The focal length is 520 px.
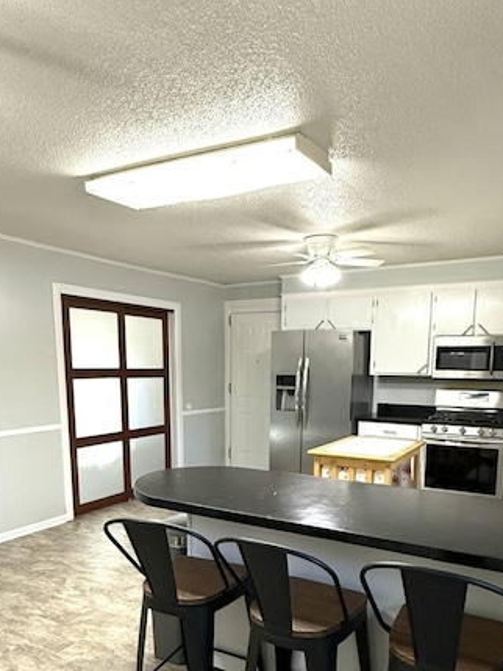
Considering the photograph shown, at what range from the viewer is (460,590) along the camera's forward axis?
1.17 meters

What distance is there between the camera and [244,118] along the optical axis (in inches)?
93.2

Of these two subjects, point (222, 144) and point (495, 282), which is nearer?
point (222, 144)

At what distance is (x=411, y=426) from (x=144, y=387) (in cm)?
281

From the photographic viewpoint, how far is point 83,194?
3352 mm

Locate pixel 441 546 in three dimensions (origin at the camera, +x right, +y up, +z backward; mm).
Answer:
(571, -637, -1441)

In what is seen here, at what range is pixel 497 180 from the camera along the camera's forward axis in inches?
117

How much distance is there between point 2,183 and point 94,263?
1.95m

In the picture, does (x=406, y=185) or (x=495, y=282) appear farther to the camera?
(x=495, y=282)

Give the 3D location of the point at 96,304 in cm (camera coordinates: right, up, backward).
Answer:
(-145, 21, -519)

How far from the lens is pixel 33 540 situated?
416 cm

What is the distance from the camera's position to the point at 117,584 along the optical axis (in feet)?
10.7

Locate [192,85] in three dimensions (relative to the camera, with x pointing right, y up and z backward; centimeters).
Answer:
(-20, 84, -212)

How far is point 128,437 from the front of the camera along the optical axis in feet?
17.9

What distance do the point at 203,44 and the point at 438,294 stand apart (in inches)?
148

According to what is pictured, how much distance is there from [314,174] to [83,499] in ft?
12.4

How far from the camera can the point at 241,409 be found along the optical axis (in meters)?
6.42

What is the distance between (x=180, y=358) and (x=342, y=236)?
248cm

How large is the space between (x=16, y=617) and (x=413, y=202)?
3.42m

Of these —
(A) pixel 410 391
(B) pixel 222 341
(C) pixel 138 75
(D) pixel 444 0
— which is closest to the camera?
(D) pixel 444 0

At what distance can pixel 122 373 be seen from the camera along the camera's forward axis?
17.8ft

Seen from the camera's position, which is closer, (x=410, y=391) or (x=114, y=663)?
(x=114, y=663)

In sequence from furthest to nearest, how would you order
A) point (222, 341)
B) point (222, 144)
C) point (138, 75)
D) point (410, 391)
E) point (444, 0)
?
point (222, 341), point (410, 391), point (222, 144), point (138, 75), point (444, 0)
